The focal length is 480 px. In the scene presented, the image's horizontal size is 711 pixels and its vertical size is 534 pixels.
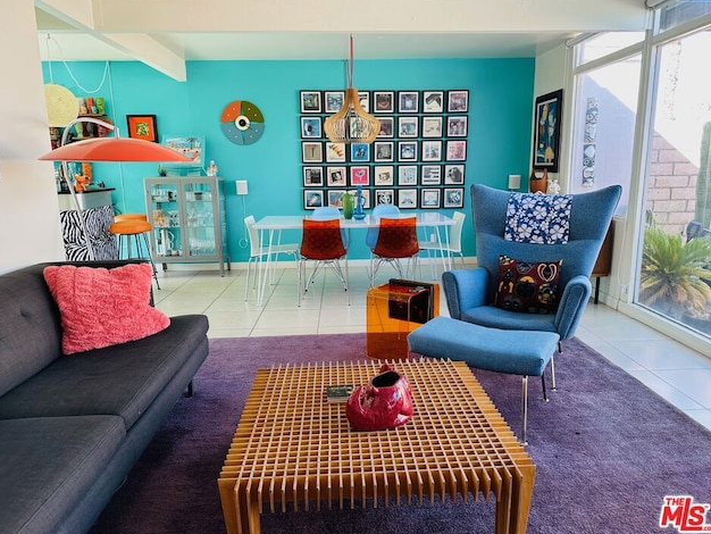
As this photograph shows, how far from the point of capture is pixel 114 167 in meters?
5.68

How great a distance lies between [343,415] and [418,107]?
482cm

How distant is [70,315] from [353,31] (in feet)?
9.17

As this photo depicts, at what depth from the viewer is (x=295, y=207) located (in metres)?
5.93

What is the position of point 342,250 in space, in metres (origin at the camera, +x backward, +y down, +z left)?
(-4.47, -0.15, 0.12)

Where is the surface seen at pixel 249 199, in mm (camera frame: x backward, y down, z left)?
(-5893, -836, 1314)

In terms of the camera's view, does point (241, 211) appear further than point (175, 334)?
Yes

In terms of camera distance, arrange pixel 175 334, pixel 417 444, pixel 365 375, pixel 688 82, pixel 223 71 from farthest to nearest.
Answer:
pixel 223 71
pixel 688 82
pixel 175 334
pixel 365 375
pixel 417 444

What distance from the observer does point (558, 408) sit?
239 centimetres

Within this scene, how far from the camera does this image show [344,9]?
358 centimetres

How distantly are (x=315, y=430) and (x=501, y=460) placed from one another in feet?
1.86

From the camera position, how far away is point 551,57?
5.16 metres

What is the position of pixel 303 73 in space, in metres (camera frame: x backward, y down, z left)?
(-5.60, -2.28, 0.61)

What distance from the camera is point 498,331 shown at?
2348 millimetres

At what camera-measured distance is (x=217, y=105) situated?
564cm

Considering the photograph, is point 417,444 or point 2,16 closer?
point 417,444

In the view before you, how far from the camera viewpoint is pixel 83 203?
4618 millimetres

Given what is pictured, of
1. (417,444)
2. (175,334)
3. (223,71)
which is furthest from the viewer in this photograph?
(223,71)

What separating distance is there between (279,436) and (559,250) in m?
2.08

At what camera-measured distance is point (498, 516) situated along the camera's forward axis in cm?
139

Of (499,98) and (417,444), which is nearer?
(417,444)

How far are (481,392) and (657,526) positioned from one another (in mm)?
711

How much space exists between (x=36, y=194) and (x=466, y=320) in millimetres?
2548
